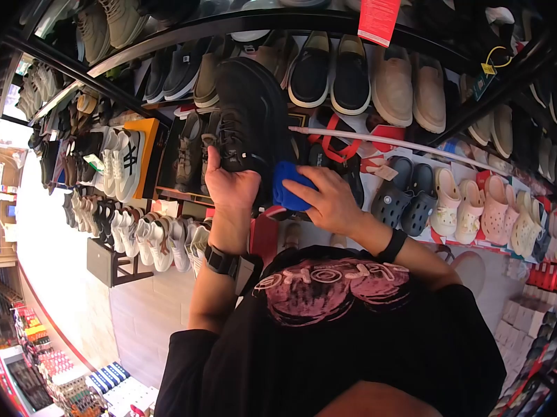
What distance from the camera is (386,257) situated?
32.3 cm

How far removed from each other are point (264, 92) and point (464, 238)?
0.827m

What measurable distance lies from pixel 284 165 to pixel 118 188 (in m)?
0.656

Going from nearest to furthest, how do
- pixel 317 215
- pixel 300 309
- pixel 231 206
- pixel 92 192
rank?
pixel 300 309 → pixel 231 206 → pixel 317 215 → pixel 92 192

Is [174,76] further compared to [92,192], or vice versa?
[92,192]

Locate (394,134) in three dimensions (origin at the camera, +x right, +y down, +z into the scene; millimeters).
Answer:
(376, -244, 595)

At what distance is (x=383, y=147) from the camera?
60.3 centimetres

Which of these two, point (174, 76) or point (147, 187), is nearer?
point (174, 76)

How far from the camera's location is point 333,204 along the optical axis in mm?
320

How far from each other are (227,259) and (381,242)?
0.819 ft

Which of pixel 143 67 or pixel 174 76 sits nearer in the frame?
pixel 174 76

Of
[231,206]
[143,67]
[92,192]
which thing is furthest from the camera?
[92,192]

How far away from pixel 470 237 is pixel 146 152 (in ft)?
4.197

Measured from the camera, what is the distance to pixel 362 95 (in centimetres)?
43.4

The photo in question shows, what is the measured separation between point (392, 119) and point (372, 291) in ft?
1.320

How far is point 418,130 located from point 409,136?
4.4 cm

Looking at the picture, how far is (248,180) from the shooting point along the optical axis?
0.316 meters

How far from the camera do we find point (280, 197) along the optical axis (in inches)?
13.24

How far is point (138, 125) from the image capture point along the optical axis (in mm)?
680

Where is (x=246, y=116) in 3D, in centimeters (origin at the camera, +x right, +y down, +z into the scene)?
(-4.7, -13.7, 29.6)

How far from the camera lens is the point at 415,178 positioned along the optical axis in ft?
2.025

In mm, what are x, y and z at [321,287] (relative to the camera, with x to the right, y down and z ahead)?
(48, 90, 228)

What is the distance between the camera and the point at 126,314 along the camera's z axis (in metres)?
1.449
